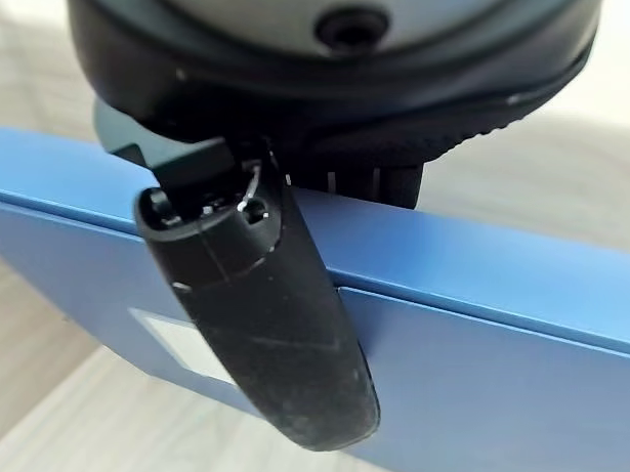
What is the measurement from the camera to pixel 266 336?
6.4cm

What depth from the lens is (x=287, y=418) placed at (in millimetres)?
80

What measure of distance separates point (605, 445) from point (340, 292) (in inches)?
4.29

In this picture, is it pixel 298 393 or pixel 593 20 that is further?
pixel 298 393

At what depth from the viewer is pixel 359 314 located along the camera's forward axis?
0.083 metres

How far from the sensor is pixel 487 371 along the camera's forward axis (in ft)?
0.279

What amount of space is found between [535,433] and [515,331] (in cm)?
6.6

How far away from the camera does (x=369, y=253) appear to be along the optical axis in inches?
3.15

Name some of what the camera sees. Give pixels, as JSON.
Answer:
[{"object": "smooth blue folder", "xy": [500, 390]}]

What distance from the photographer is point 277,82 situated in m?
0.046

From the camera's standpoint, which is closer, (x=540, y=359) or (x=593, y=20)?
(x=593, y=20)

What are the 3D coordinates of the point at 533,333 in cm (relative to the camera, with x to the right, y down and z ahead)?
(4.9, 2.2, 6.9)

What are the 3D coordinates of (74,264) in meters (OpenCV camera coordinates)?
(-0.098, 0.012, 0.126)

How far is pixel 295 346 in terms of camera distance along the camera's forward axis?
6.7 centimetres

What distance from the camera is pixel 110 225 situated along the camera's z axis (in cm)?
9.6

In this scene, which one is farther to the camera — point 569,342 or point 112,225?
point 112,225

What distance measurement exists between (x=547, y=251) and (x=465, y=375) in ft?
0.135
